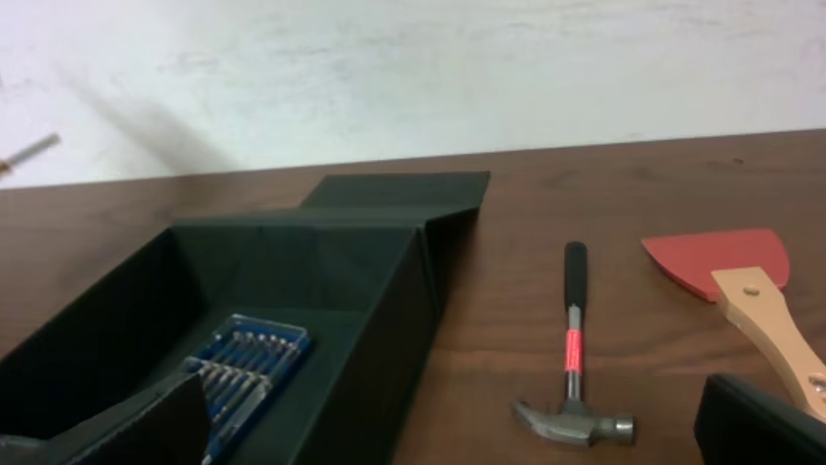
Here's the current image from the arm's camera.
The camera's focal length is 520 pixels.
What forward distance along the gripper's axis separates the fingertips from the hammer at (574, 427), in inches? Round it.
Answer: Looks like 5 in.
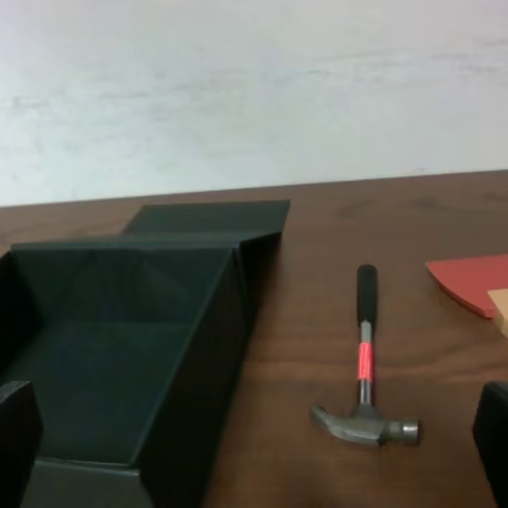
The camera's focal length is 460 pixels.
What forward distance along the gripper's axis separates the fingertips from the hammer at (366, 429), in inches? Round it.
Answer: Looks like 5 in.
